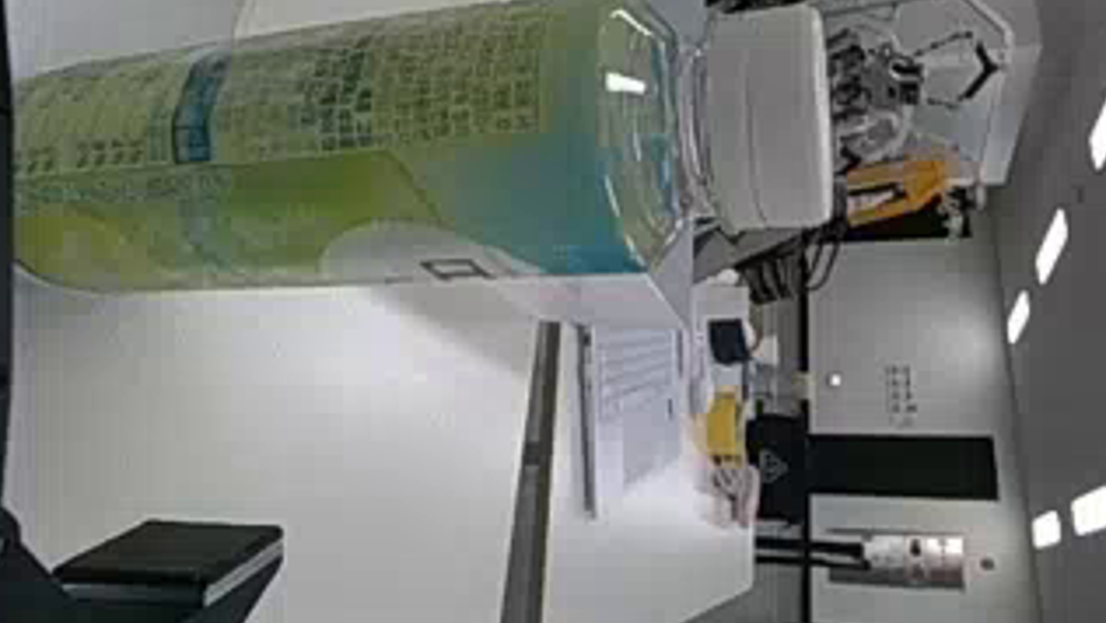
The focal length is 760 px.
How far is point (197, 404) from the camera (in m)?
0.215
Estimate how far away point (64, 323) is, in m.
0.180
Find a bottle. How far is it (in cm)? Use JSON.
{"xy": [460, 145], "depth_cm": 12.8}
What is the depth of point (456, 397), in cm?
35.4
